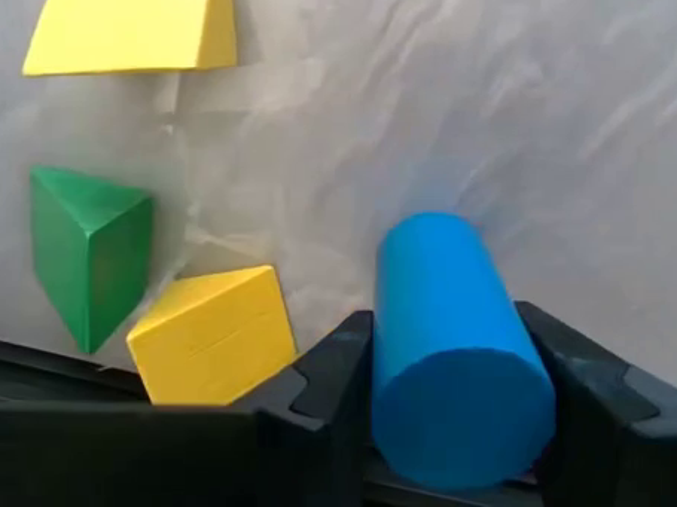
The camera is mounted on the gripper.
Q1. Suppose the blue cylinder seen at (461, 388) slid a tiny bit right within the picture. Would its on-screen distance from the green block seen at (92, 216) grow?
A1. yes

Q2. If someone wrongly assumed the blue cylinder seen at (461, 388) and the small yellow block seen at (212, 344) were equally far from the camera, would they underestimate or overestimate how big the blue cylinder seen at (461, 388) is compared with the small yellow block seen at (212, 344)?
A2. overestimate

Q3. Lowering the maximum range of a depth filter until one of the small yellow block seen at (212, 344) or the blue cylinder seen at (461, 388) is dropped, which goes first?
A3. the small yellow block

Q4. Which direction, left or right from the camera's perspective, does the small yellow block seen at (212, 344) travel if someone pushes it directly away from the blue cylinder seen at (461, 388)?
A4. left

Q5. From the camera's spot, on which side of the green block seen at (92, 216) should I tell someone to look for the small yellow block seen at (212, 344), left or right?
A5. right

